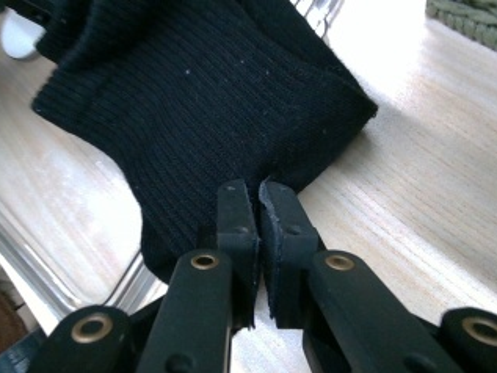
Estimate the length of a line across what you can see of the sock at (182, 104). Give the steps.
Real size: about 7.5 cm
Endpoints: (111, 156), (302, 19)
Size in pixels = sqrt((302 - 111)^2 + (156 - 19)^2) = 235 px
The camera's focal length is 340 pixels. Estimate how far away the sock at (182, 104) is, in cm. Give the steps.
Distance = focal length * real size / size in pixels = 340 * 7.5 / 235 = 10.9 cm
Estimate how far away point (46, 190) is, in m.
0.17
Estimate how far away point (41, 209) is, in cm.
17.4
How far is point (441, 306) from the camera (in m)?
0.11
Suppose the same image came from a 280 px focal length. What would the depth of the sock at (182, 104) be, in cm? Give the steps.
Distance = focal length * real size / size in pixels = 280 * 7.5 / 235 = 8.9 cm
